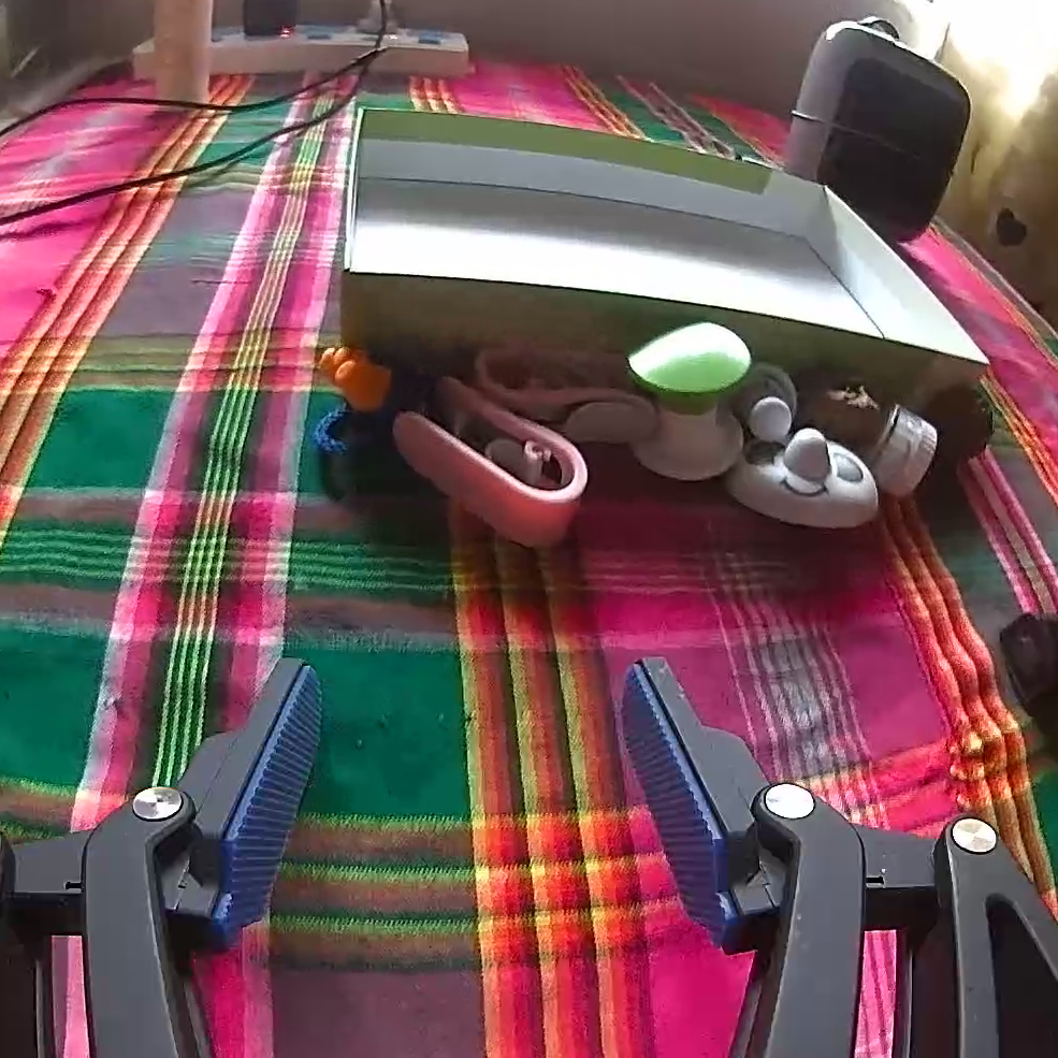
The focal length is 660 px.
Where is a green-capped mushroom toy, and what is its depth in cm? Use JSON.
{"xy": [687, 366], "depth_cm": 15.6}
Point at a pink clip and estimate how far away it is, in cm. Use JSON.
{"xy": [521, 512], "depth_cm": 14.7}
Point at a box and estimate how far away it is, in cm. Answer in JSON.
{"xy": [484, 231], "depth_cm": 24.8}
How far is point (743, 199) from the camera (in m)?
0.290
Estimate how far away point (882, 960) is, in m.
0.096
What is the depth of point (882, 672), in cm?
14.5
